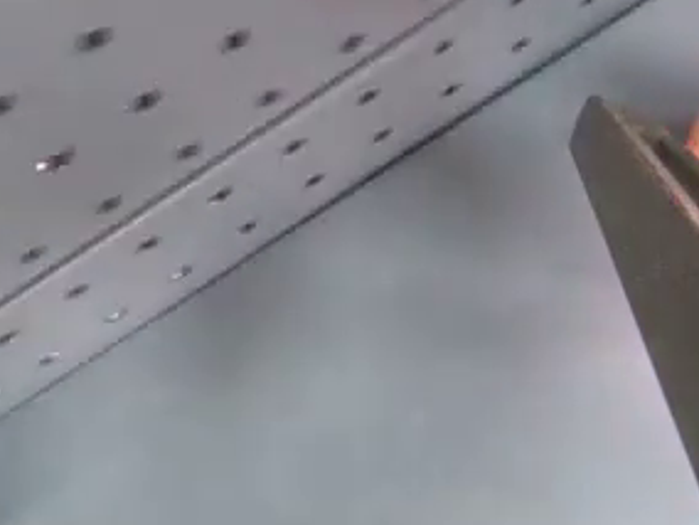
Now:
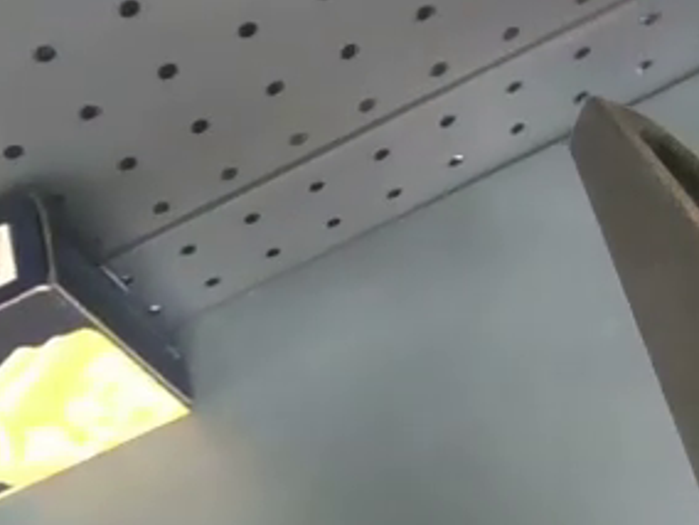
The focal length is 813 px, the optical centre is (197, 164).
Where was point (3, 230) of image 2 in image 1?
out of view
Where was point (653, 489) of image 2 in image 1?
out of view
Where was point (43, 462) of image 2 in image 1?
out of view
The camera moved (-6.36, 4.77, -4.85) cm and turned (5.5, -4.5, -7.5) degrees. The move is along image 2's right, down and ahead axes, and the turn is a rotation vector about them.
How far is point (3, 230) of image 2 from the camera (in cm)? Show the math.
In image 1: out of view, so can't triangulate
Estimated depth ≈ 23.2 cm
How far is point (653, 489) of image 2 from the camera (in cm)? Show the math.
In image 1: out of view, so can't triangulate
Estimated depth ≈ 23.2 cm
